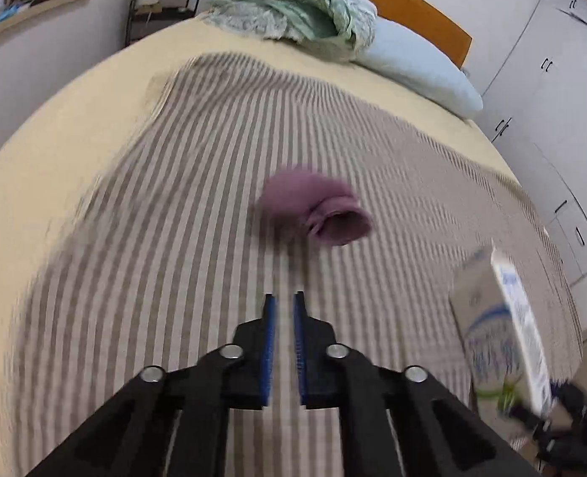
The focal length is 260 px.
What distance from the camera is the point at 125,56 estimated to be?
0.368 m

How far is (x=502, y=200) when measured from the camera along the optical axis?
619mm

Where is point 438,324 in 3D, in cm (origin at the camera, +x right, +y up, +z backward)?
(15.5, -9.1, -23.6)

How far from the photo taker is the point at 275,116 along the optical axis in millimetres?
345

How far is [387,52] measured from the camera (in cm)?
84.5

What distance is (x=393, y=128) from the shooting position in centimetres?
52.9

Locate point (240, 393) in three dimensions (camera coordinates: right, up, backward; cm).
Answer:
(-1.4, -4.2, -6.0)

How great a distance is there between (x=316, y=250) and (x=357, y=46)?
87.1 centimetres

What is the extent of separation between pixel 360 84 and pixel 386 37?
0.468 m

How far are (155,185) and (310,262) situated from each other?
0.519 ft

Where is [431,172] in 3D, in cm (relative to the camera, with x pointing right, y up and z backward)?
(28.0, 13.1, -46.2)

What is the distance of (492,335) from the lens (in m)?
0.193

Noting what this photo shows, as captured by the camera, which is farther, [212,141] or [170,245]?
[212,141]

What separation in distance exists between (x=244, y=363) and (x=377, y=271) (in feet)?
0.661

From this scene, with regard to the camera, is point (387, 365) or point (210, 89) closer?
point (387, 365)

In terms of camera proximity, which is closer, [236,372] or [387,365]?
[236,372]

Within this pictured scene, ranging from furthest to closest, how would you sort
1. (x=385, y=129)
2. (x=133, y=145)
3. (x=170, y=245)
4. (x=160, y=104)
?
(x=385, y=129) > (x=160, y=104) > (x=133, y=145) > (x=170, y=245)

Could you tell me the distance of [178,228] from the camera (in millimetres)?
198

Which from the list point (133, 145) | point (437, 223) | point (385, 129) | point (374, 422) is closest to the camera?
point (374, 422)

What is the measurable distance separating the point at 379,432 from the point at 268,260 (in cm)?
17.5

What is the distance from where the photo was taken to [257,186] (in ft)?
0.839

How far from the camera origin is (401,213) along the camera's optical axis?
1.057ft

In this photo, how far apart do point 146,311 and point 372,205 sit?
0.266m
